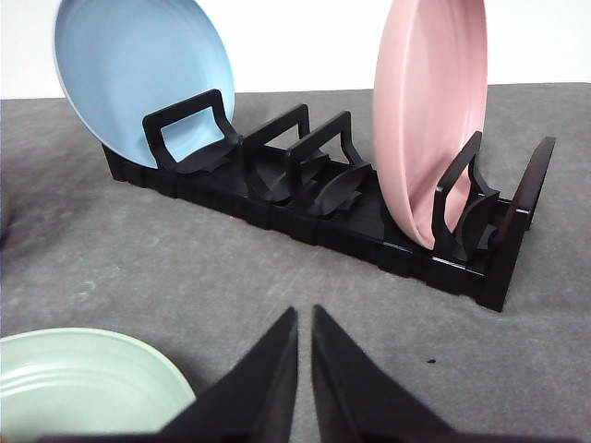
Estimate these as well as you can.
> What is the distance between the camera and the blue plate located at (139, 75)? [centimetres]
Somewhere near 43.2 cm.
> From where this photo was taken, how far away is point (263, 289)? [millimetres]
303 mm, roughly.
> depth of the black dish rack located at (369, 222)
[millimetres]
Roughly 359 mm from the viewpoint.
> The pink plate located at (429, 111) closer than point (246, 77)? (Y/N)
Y
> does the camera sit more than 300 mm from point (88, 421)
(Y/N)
N
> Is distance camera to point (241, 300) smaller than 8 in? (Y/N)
N
